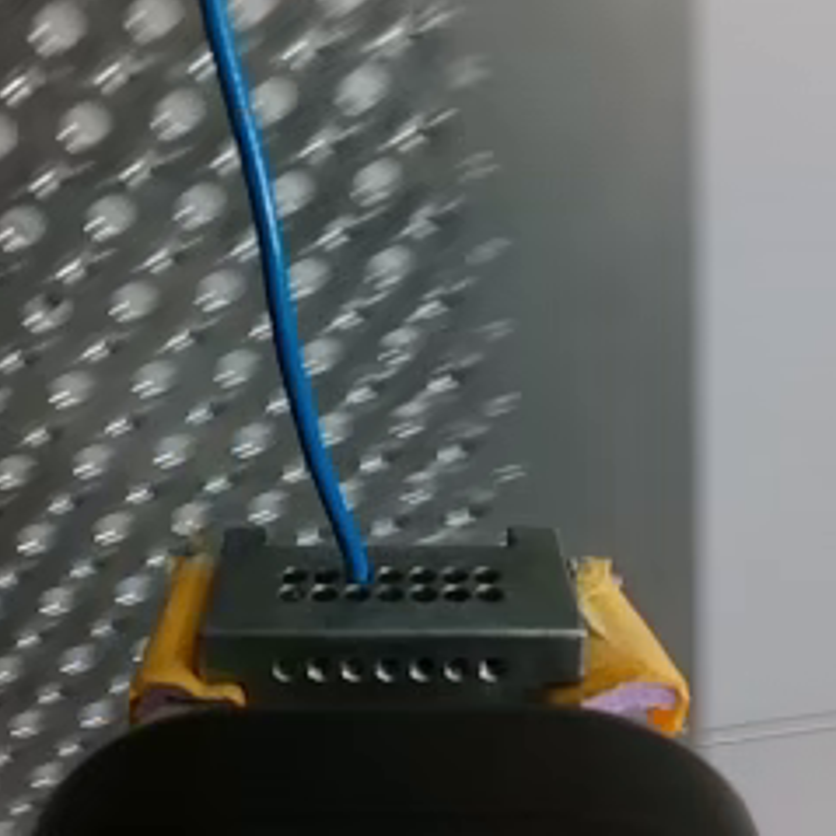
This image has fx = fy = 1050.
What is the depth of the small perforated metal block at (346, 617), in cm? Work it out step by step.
True span ≈ 4.0 cm
Endpoints: (204, 617), (578, 617)
Span in the image = 578 − 204 = 374 px
Distance from the camera = focal length × true span ÷ span in the image = 1050 × 4.0 ÷ 374 = 11.2 cm
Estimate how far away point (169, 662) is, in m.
0.115
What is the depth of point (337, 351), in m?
0.252
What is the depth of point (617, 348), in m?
0.256
